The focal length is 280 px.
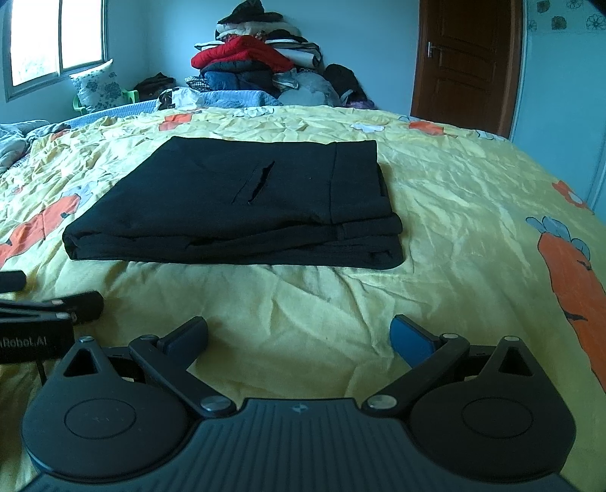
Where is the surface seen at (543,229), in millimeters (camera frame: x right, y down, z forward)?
(257, -26, 220)

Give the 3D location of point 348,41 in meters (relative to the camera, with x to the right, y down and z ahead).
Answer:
(0.383, -1.741, 1.831)

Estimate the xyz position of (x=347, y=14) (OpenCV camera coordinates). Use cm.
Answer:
(37.2, -195.2, 168.8)

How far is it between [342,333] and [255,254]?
0.079m

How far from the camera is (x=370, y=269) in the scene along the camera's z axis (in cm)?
18.4

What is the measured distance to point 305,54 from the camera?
66.52 inches

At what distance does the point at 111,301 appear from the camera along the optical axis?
157 mm

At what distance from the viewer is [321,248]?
0.613 ft

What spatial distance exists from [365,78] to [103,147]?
7.253 feet

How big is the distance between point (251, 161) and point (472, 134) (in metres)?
0.538

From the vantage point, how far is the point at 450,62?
167.7cm

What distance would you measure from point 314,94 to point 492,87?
1.534 metres

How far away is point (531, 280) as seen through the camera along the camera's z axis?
167mm

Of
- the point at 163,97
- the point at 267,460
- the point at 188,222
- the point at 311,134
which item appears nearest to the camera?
the point at 267,460

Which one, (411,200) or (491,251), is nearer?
(491,251)

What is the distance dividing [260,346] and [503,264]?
191mm

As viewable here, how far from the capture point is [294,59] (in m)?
1.704

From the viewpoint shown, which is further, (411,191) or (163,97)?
(163,97)

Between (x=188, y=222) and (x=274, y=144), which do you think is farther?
(x=274, y=144)

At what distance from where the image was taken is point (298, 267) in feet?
0.611

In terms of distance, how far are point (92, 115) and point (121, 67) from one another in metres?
1.545

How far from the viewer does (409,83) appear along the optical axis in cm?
194.0

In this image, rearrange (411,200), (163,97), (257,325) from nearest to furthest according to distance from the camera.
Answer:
(257,325) < (411,200) < (163,97)
